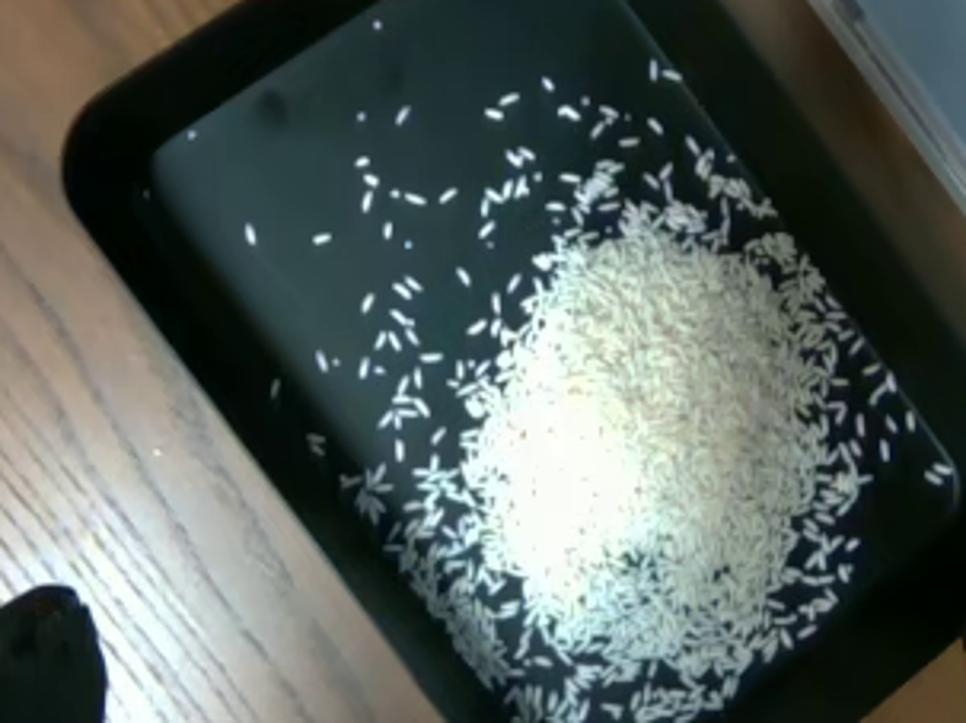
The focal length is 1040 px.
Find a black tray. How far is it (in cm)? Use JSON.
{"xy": [196, 160], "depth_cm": 31.9}
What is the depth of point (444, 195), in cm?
32.9
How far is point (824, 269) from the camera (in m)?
0.342
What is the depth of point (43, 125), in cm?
31.5
